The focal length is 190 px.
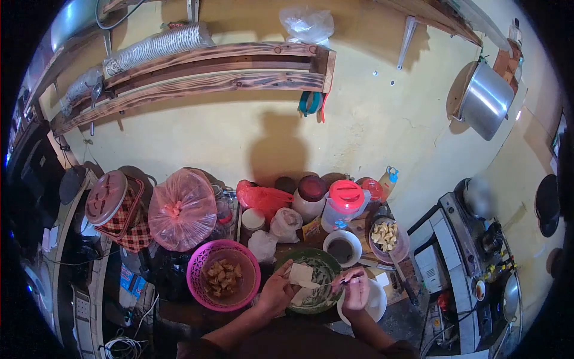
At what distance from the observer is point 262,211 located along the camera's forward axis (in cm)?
67.3

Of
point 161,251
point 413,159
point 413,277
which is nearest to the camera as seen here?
point 161,251

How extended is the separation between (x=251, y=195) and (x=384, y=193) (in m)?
0.637

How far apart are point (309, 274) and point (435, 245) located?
4.867ft

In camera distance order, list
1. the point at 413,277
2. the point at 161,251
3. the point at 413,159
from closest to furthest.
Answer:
the point at 161,251 < the point at 413,277 < the point at 413,159

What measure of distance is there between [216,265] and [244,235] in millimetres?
171

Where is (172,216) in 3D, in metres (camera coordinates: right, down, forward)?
(-0.405, 0.142, 0.528)

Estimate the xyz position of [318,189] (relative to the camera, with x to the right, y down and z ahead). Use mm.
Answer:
(102, 55, 685)

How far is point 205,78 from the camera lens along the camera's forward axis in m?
0.283

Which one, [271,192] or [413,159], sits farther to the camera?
[413,159]

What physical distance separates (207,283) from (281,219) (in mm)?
372

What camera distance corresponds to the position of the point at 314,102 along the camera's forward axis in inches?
18.77

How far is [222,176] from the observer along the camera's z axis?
782 millimetres

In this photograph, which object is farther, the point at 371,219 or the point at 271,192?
the point at 371,219

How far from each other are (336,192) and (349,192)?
0.048 meters

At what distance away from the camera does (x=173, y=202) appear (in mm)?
558

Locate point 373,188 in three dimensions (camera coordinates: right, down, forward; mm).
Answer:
(377, 64, 783)

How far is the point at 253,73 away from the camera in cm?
29.2

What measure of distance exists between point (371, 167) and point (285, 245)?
52.7 cm

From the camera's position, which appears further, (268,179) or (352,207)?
(268,179)

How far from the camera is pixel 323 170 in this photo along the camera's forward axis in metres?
0.781

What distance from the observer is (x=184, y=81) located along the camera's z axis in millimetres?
278

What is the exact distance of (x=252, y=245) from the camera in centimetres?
56.8
